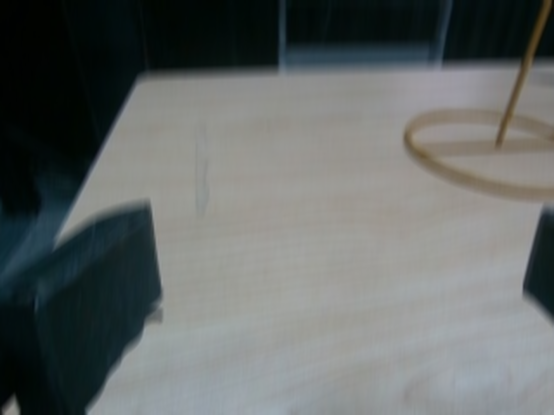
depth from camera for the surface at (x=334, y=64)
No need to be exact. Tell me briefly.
The camera is 176 centimeters from the surface at (x=334, y=64).

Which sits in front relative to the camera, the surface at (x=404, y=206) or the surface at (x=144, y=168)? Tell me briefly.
The surface at (x=404, y=206), I think.

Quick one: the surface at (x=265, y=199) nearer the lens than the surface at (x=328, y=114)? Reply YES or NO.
YES

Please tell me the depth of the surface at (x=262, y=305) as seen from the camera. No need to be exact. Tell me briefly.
The camera is 18 centimeters from the surface at (x=262, y=305).

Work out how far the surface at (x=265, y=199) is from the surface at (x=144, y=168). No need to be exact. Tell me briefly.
Straight line: 11 centimeters.

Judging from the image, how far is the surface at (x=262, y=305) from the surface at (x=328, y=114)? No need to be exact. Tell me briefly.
Roughly 26 centimeters in a straight line.

